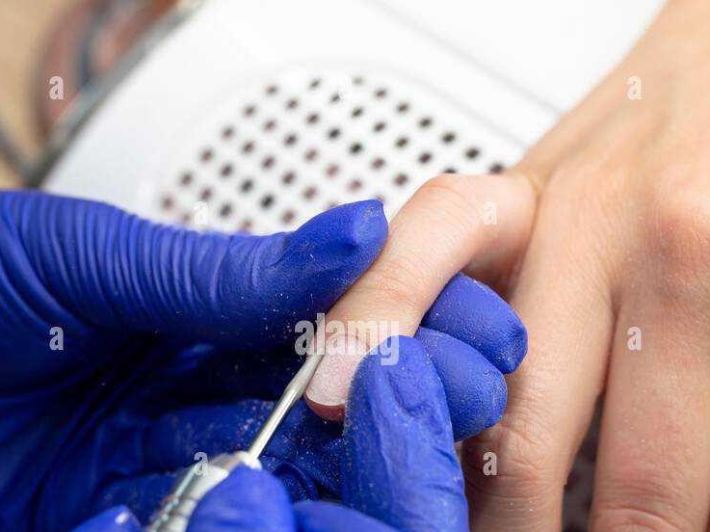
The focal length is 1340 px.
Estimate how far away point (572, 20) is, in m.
0.333
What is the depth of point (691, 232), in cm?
27.0
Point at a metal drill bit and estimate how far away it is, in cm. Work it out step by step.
Pixel: (284, 404)
Edges: (250, 458), (318, 353)
Size in the image = sqrt((318 - 250)^2 + (458 - 353)^2) = 125 px
Physical size: about 2.2 cm
Distance from the camera = focal length * physical size / size in the image = 1340 * 2.2 / 125 = 23.6 cm
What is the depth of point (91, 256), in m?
0.266
